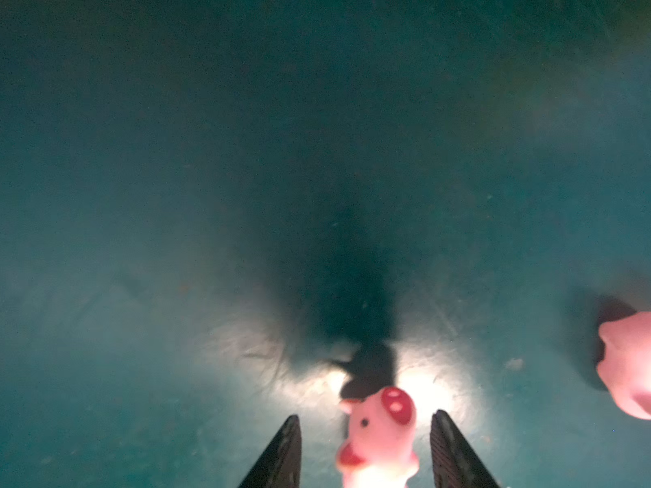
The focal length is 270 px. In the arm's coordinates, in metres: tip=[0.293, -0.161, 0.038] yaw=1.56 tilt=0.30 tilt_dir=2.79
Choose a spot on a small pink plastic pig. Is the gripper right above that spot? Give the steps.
Small pink plastic pig: at (650, 368)
Going straight down, the gripper lands at: (365, 419)
Gap right in the picture ~ 0.114 m
Gap up in the picture ~ 0.008 m
Picture right, in the arm's axes = (cos(yaw), sin(yaw)) = (cos(1.56), sin(1.56)) = (0.011, 1.000)
Picture up, in the arm's axes = (-sin(yaw), cos(yaw)) = (-1.000, 0.011)
Move = gap right * picture right + gap up * picture up = 0.114 * (0.011, 1.000) + 0.008 * (-1.000, 0.011) = (-0.007, 0.114) m
Goal = tip + move = (0.293, -0.161) + (-0.007, 0.114) = (0.286, -0.047) m
Distance to move = sqrt((-0.007)**2 + 0.114**2) = 0.114 m
Lined up (within 0.02 m)? 0.114 >= 0.02, so no
